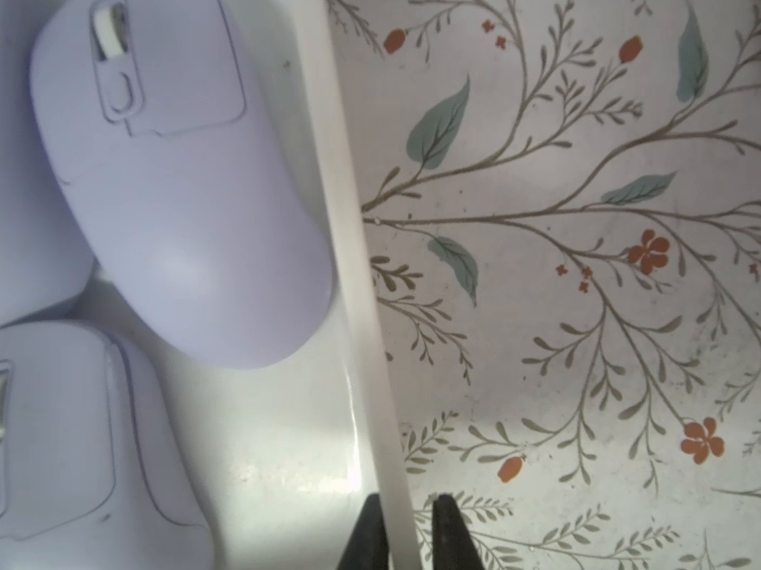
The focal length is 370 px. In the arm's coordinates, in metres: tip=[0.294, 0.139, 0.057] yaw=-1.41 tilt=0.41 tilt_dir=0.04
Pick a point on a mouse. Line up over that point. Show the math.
Mouse: at (204, 234)
Spot straight below the gripper: (407, 445)
Offset right in the picture ≈ -0.056 m
Offset up in the picture ≈ 0.070 m
Picture right, in the arm's axes = (cos(yaw), sin(yaw)) = (cos(-1.41), sin(-1.41)) = (0.160, -0.987)
Picture up, in the arm's axes = (-sin(yaw), cos(yaw)) = (0.987, 0.160)
Move = offset right × picture right + offset up × picture up = -0.056 × (0.160, -0.987) + 0.070 × (0.987, 0.160) = (0.060, 0.066) m
Goal = tip + move = (0.294, 0.139) + (0.060, 0.066) = (0.354, 0.205) m
Distance to move = √(0.060² + 0.066²) = 0.089 m
Lined up to begin with (within 0.02 m)? 0.089 ≥ 0.02, so no
